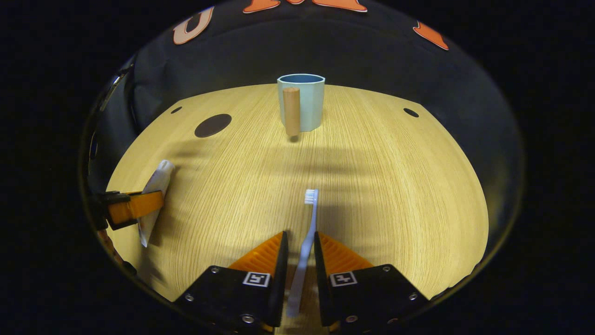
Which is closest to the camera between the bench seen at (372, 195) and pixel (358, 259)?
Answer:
pixel (358, 259)
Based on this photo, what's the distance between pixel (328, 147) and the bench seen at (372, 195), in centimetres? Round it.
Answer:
10
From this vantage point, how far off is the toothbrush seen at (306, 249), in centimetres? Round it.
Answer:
13
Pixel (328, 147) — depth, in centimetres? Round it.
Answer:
22
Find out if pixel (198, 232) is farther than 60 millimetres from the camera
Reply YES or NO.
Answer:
YES
